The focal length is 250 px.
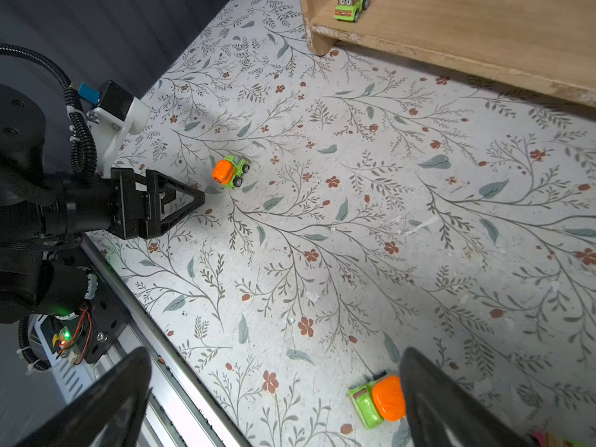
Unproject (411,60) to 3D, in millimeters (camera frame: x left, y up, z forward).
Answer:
(-164, 225, 379)

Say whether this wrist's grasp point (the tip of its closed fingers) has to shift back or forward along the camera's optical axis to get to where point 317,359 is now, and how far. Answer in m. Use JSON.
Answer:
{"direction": "forward", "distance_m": 0.167}

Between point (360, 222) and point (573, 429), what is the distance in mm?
219

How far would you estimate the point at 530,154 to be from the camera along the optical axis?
296 mm

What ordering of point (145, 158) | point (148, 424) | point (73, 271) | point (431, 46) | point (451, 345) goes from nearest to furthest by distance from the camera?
point (451, 345) < point (148, 424) < point (431, 46) < point (73, 271) < point (145, 158)

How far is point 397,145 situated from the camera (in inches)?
13.10

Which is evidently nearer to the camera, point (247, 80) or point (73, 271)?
point (73, 271)

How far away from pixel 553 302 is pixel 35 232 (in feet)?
1.50

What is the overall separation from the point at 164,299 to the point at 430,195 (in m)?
0.35

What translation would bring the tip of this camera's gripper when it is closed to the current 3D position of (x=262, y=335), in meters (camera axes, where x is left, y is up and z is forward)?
(0.032, -0.069, 0.185)

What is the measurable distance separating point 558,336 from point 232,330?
11.87 inches

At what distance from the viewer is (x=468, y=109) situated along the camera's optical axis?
33.1 centimetres

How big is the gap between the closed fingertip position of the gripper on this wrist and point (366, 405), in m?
0.17

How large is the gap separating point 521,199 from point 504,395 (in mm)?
175

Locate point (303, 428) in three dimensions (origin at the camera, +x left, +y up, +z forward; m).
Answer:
(-0.004, -0.181, 0.243)

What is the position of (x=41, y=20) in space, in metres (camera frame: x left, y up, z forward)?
(0.444, 0.330, 0.385)

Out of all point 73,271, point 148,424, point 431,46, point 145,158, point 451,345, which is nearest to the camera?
point 451,345

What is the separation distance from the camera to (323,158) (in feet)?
1.15

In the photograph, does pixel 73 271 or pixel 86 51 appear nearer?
pixel 73 271

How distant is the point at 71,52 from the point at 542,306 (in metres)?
0.77

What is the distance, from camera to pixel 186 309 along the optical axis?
1.012 feet

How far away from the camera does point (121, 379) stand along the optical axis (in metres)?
0.07

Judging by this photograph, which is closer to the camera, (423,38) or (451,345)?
(451,345)

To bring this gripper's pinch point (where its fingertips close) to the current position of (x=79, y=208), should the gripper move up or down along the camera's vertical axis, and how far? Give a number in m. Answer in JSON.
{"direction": "up", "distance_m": 0.061}

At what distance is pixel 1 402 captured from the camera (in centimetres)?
31.1

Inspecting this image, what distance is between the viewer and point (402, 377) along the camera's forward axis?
0.10 m

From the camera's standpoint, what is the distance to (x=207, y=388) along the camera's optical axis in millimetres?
271
